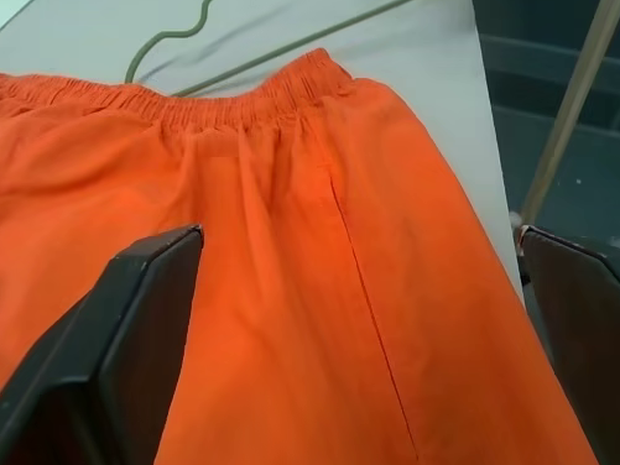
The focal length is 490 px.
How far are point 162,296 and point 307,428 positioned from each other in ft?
0.379

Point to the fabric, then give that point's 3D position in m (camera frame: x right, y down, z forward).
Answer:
[292, 292], at (-0.007, 0.025, 0.205)

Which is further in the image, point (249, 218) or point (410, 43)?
point (410, 43)

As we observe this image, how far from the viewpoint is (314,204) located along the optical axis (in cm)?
22.9

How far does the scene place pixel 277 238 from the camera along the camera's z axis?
0.222 m

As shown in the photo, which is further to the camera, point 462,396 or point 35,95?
point 35,95

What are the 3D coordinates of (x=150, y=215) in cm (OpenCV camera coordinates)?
(-7.6, -0.8, 23.5)

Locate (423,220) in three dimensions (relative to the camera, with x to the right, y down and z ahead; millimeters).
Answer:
(50, -5, 214)

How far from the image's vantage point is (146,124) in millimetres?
274

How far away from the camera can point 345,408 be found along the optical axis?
0.590 feet

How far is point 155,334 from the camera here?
0.076m

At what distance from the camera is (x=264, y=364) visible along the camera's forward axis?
0.621 feet

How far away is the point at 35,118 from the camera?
0.901 feet

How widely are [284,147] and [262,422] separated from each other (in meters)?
0.136

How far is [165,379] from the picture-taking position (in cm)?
8.1

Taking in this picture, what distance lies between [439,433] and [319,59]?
205 mm

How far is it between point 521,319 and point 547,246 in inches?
3.87

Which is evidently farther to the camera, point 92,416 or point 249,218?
point 249,218
